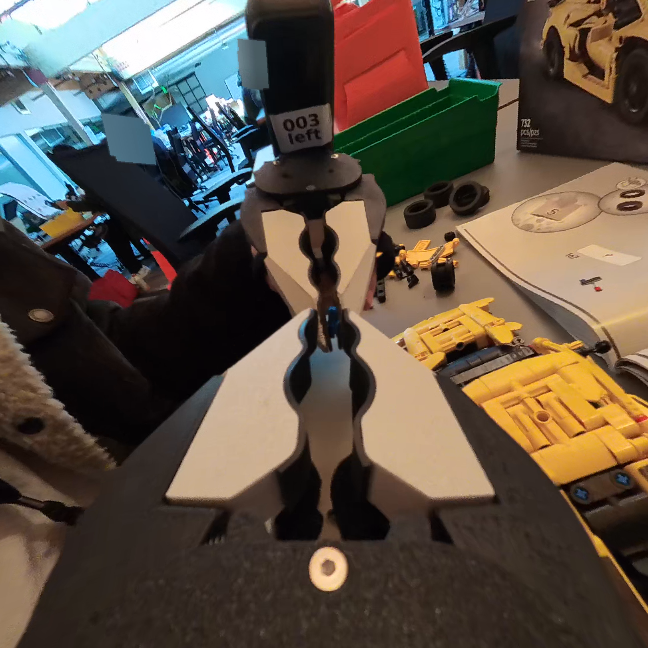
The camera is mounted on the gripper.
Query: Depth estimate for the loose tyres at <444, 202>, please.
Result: approx. 48.5 cm
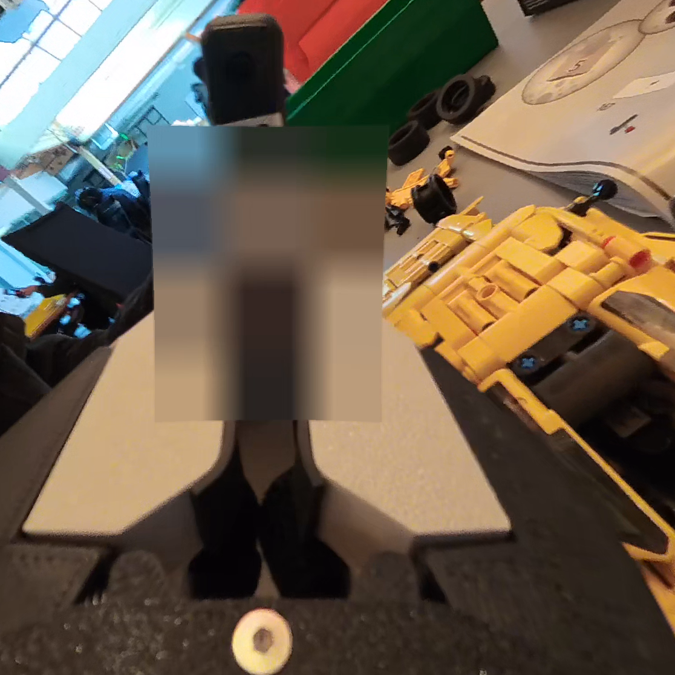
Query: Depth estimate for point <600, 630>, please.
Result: approx. 6.1 cm
